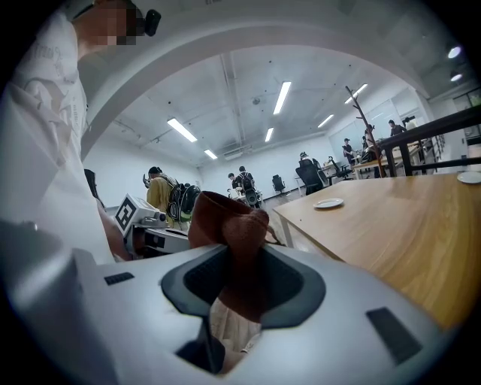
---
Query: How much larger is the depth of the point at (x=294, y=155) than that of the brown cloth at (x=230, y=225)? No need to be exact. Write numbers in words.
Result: five hundred sixty centimetres
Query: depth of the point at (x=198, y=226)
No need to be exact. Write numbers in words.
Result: eleven centimetres
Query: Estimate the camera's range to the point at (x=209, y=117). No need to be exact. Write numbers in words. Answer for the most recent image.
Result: three hundred one centimetres
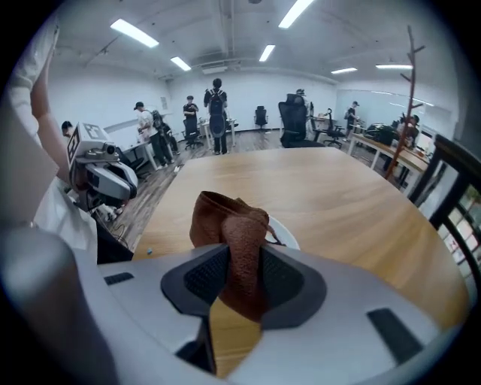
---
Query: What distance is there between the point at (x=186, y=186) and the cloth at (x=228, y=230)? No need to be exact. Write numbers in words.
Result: twenty-seven centimetres
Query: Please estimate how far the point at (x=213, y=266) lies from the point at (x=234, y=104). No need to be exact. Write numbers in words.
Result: five hundred fifty-six centimetres
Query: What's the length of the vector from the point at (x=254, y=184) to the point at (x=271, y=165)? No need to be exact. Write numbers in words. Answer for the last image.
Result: thirteen centimetres
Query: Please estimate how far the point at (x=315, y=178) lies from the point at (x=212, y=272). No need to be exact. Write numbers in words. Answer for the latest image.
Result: thirty-four centimetres
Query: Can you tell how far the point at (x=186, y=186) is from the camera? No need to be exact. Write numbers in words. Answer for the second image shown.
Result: thirty-two centimetres
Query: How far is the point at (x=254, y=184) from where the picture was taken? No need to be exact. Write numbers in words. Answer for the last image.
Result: thirty centimetres
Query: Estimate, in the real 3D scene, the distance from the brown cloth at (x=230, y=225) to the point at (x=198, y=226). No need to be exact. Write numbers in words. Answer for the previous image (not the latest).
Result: four centimetres
